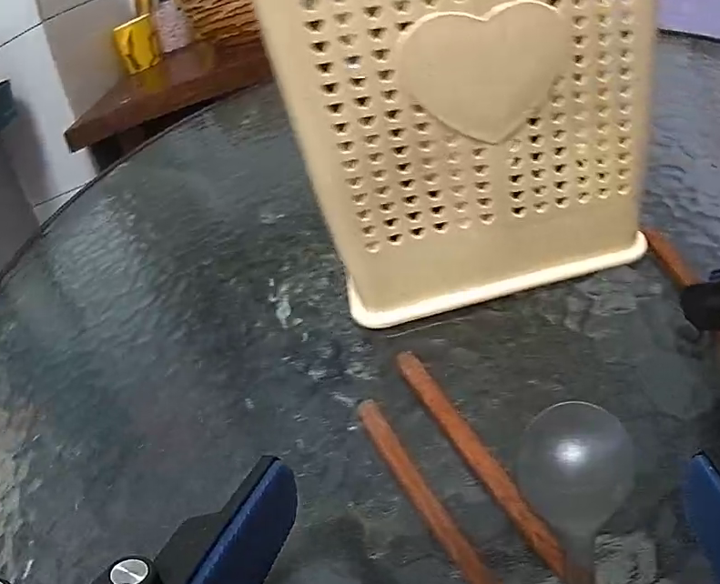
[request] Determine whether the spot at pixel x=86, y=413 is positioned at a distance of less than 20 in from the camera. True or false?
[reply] True
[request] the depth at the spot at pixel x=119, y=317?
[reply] About 30.4 cm.
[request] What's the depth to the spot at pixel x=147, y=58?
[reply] 99.5 cm from the camera.
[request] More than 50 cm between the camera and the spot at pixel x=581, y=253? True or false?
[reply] False
